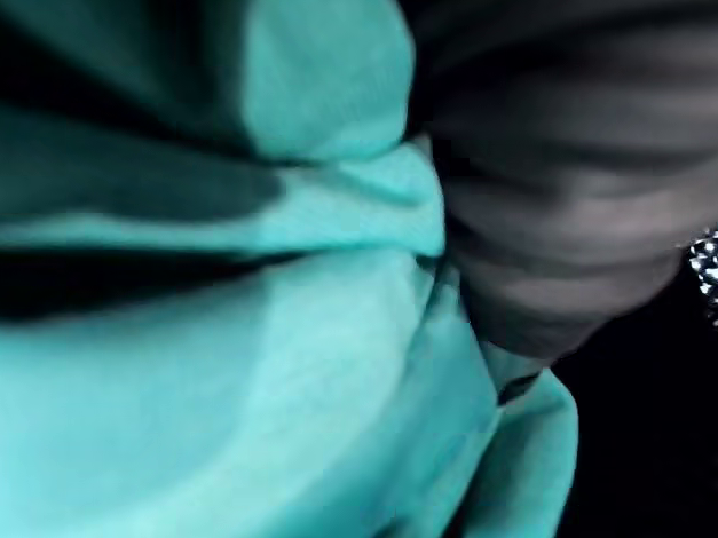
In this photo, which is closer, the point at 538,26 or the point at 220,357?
the point at 538,26

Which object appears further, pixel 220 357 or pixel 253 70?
pixel 220 357

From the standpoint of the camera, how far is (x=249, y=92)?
51 millimetres

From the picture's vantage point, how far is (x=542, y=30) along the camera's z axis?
5.2 centimetres

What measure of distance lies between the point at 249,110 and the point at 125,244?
0.028 meters

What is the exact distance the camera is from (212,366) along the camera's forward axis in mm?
71

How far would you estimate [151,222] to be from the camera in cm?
6.4

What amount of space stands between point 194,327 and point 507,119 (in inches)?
2.73

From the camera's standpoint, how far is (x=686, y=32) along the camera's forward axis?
0.045 m

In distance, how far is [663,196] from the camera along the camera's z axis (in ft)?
0.228

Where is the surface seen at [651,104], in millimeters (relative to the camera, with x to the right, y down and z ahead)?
(43, -24, 53)

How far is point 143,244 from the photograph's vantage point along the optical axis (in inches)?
1.76

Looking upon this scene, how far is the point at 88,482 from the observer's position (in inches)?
1.68

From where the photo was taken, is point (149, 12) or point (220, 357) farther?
point (220, 357)

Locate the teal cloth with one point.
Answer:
[222,337]

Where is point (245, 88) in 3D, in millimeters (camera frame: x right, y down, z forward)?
(-15, -24, 50)

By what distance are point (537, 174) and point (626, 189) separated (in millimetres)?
17

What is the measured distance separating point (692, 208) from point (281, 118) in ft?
0.259
